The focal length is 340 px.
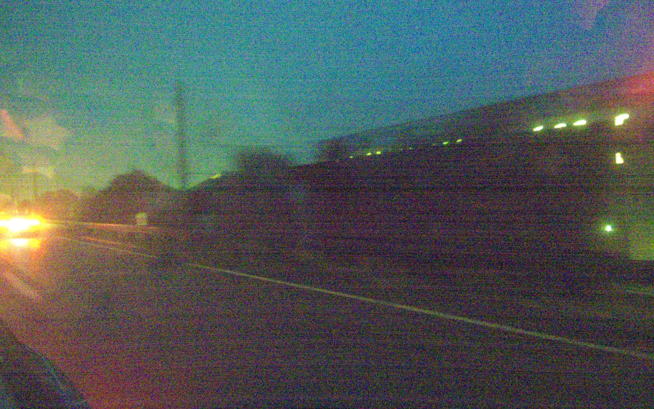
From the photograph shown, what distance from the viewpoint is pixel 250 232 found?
9.88 metres

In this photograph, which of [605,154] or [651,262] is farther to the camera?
[605,154]

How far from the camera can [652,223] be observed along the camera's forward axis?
14.5 ft

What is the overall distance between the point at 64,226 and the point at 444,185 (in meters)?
25.4

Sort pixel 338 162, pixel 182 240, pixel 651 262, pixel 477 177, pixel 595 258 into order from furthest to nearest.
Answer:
pixel 182 240, pixel 338 162, pixel 477 177, pixel 595 258, pixel 651 262

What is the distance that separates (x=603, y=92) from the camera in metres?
4.62

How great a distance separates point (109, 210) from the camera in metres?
19.6

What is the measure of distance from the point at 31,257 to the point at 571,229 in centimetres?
1454

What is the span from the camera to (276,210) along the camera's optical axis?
9147mm

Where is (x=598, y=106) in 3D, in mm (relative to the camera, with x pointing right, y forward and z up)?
(3856, 4730, 1313)

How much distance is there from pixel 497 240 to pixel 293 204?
4.77 m

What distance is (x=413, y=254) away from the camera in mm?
6036

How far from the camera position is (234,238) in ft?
31.9

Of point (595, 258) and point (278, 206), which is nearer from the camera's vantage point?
point (595, 258)

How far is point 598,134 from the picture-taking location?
15.5ft

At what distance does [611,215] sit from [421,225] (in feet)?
9.03

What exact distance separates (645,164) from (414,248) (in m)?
3.31

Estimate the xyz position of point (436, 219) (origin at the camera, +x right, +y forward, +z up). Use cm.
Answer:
(210, 624, -28)

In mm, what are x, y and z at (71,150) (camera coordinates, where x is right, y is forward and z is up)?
(-2601, 3525, 530)

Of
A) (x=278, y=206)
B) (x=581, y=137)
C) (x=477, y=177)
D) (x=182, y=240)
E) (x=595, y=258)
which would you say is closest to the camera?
(x=595, y=258)

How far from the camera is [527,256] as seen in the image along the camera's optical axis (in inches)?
194

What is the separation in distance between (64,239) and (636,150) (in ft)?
73.9

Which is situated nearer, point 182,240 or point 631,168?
point 631,168
